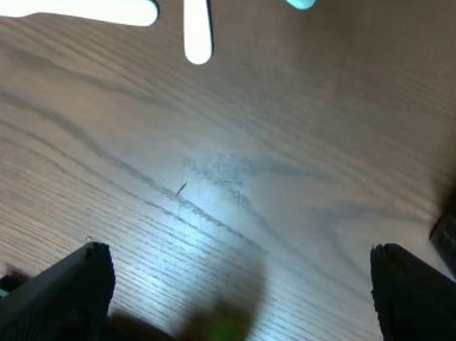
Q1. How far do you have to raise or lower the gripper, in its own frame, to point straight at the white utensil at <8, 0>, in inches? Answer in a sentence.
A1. The up/down move of the end effector in its own frame that lines it up with the white utensil at <8, 0> is 1.0 in up.

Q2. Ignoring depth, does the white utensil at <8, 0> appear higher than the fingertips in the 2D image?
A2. Yes.

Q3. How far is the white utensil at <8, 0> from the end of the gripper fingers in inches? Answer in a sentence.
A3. From the fingertips, the distance to the white utensil at <8, 0> comes to 13.5 in.

